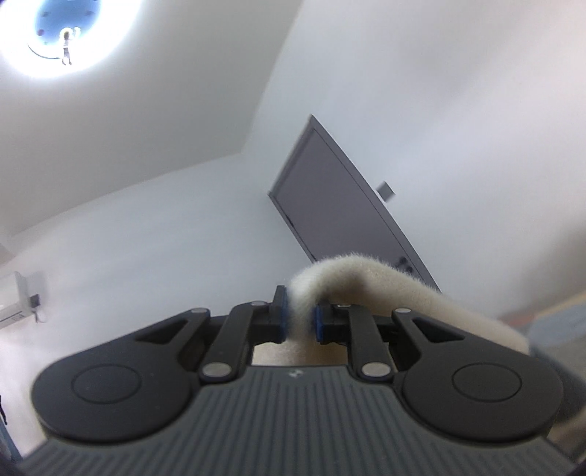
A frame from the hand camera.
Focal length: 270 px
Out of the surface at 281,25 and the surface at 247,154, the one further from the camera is the surface at 247,154.
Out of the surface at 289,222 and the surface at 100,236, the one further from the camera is the surface at 289,222.
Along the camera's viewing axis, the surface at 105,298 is 1.61 m out.
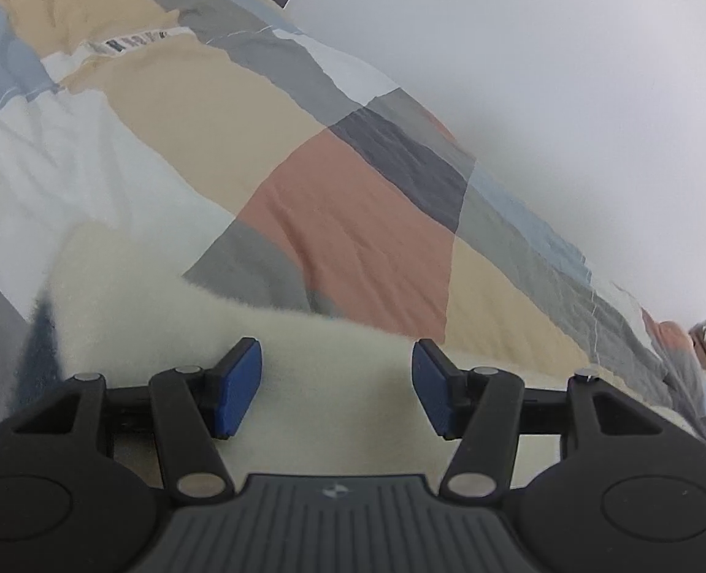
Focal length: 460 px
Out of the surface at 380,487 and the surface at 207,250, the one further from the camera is the surface at 207,250.
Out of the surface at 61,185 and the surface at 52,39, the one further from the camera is the surface at 52,39.
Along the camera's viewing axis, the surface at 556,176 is 1.20 m out.
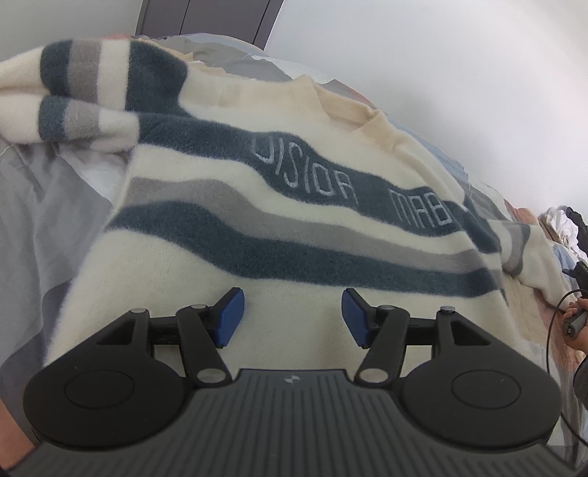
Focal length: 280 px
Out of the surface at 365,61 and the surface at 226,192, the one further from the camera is the surface at 365,61.
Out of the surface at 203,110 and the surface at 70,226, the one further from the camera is the surface at 203,110.
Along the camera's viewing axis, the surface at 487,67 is 0.83 m out.
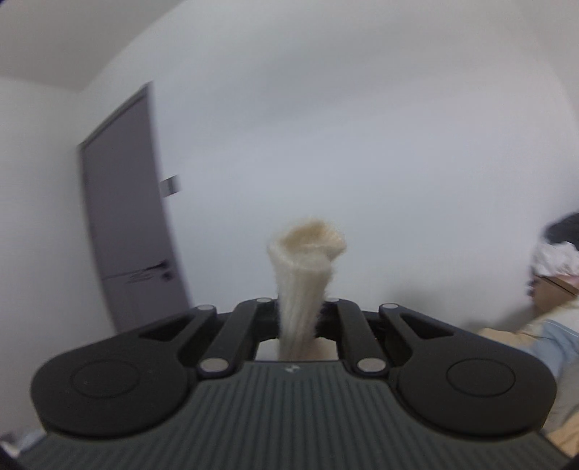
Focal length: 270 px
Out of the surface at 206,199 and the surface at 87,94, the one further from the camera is the surface at 87,94.
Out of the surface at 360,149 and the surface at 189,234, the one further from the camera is the surface at 189,234.
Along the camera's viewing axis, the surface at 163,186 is 1.39 m out.
